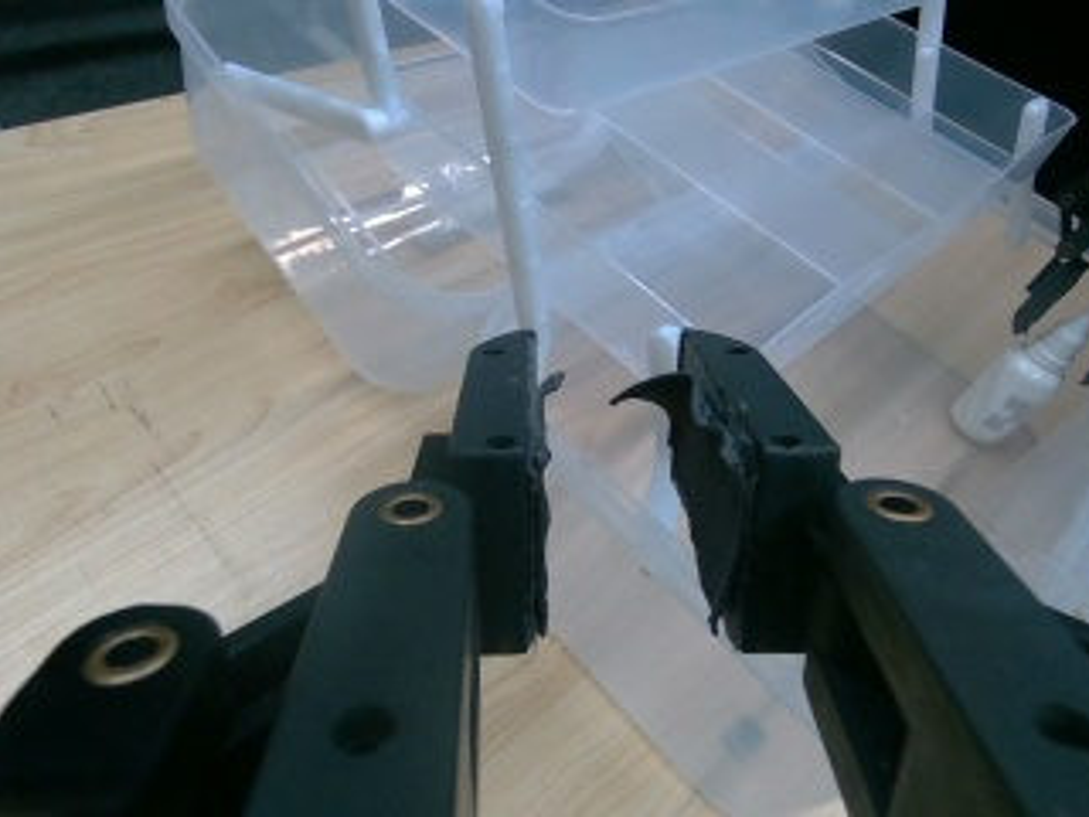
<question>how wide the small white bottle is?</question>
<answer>Probably around 3.1 cm.</answer>
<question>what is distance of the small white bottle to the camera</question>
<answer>The camera is 36.7 cm from the small white bottle.</answer>
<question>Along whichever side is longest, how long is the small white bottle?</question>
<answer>My estimate is 8.2 cm.</answer>
